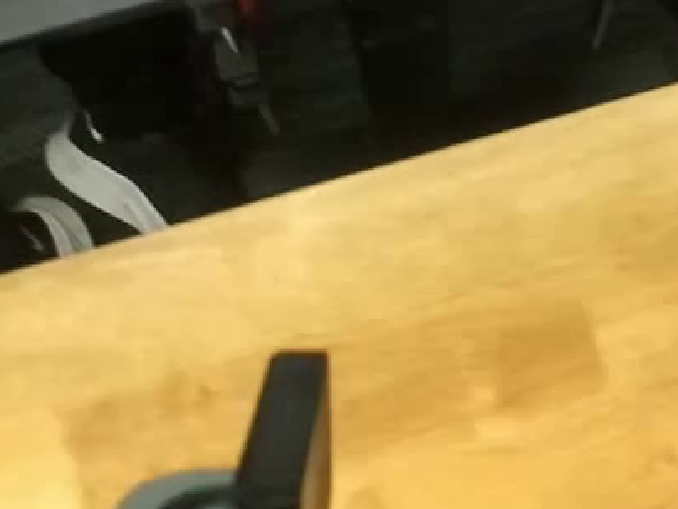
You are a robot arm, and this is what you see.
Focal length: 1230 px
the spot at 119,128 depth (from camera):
126.9 cm
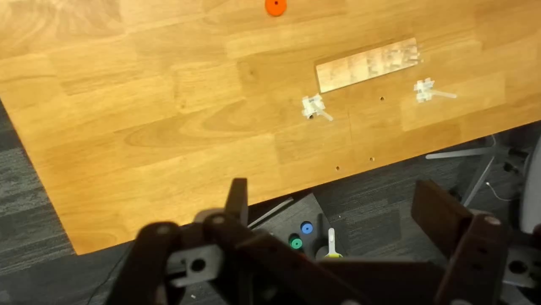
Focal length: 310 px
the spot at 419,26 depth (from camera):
62.5 cm
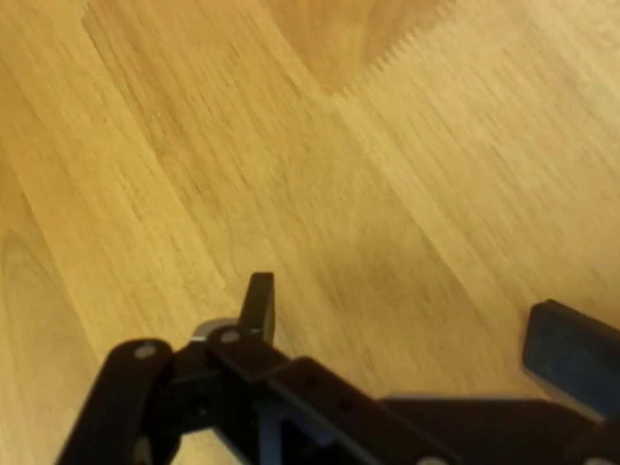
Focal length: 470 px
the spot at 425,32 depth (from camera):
16.5 cm
